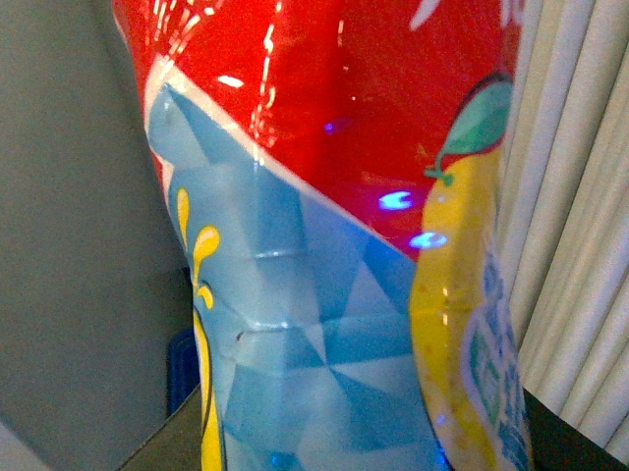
Please report the distance between the lens and pixel (304, 244).
[A] 7.0 cm
[B] 14.8 cm
[C] 3.4 cm
Answer:
A
Pixel (479, 327) to pixel (351, 350), how far?
[A] 12.1 cm
[B] 1.3 cm
[C] 5.8 cm
[D] 2.7 cm
Answer:
D
20 cm — is pixel (479, 327) closer than that to the camera?
[A] No
[B] Yes
Answer:
B
